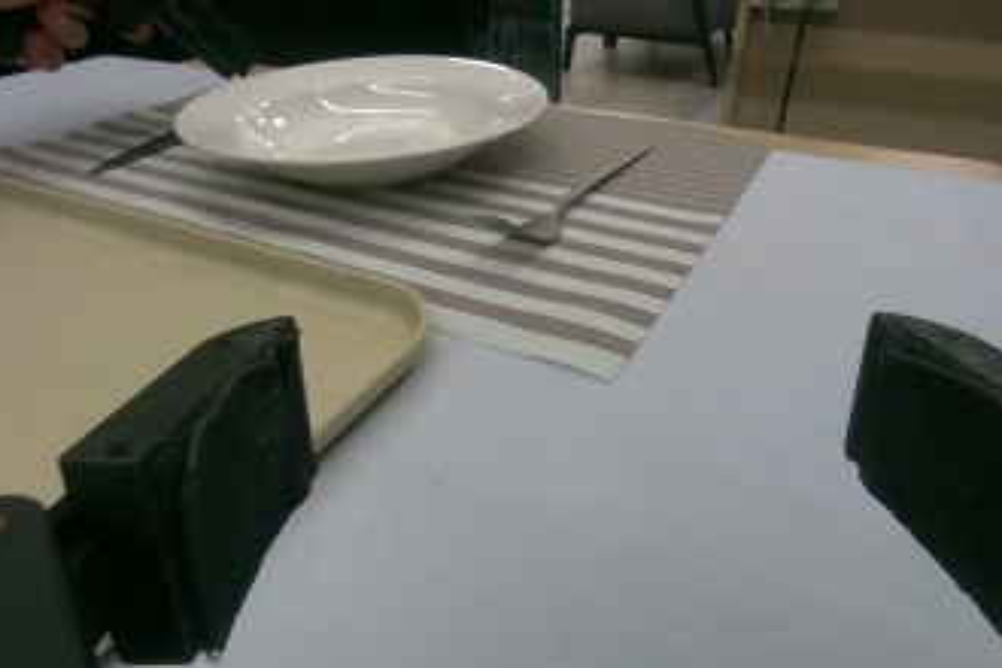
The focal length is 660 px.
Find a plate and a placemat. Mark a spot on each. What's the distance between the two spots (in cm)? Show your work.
Plate: at (356, 122), depth ≈ 44.2 cm
Placemat: at (563, 302), depth ≈ 27.4 cm
Gap across the image ≈ 18.9 cm
Depth gap = 44.2 - 27.4 = 16.8 cm
Straight-line distance = sqrt(gap across the image^2 + depth gap^2) = sqrt(18.9^2 + 16.8^2) = 25.3 cm
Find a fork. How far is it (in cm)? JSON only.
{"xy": [541, 229], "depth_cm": 32.6}
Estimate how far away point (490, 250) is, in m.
0.313
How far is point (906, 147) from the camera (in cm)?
138.7
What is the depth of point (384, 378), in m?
0.216
